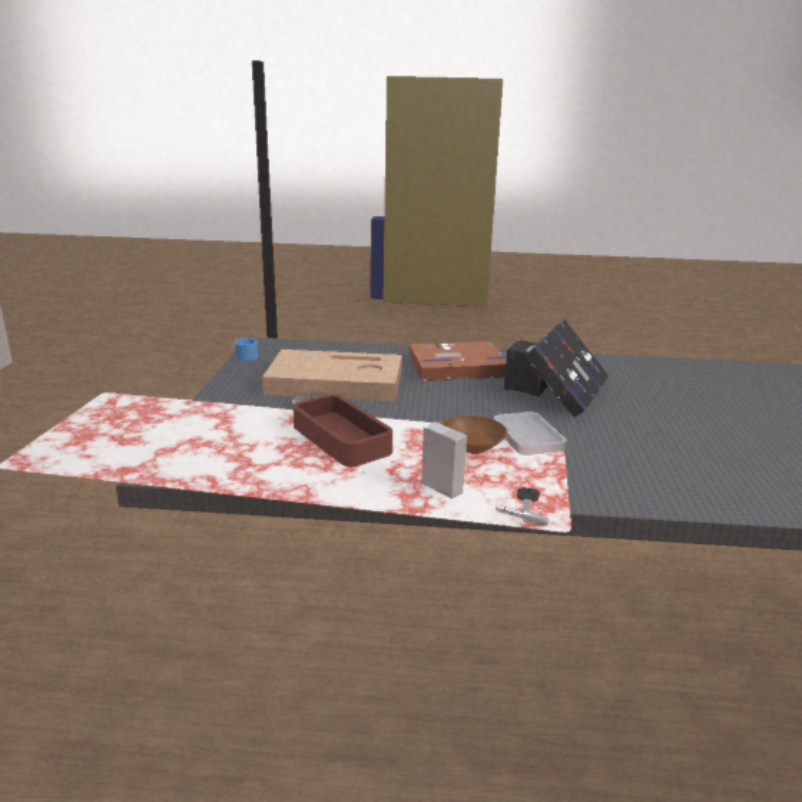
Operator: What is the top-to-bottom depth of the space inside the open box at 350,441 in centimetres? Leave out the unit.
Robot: 2.3
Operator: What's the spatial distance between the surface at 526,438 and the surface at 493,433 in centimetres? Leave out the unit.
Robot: 4.2
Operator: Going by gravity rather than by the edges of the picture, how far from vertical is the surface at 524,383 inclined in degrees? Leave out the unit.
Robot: 0
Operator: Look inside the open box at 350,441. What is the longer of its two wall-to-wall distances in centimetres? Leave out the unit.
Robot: 12.5
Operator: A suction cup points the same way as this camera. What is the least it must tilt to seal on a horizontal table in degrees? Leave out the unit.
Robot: 66
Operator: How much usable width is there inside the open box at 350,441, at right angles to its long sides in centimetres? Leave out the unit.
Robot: 5.6
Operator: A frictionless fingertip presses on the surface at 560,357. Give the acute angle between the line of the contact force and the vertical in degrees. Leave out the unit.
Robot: 45
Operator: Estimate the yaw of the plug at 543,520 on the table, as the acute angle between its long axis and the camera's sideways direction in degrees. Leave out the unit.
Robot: 27
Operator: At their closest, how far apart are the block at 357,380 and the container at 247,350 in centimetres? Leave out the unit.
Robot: 5.3
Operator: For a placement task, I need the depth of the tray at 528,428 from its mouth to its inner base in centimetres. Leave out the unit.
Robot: 0.8
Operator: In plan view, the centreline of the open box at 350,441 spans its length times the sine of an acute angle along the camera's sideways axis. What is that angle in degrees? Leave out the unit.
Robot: 37
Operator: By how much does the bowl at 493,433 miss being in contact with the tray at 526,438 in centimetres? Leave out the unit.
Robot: 1.1
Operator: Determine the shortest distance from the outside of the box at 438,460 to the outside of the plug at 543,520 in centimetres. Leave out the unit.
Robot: 4.6
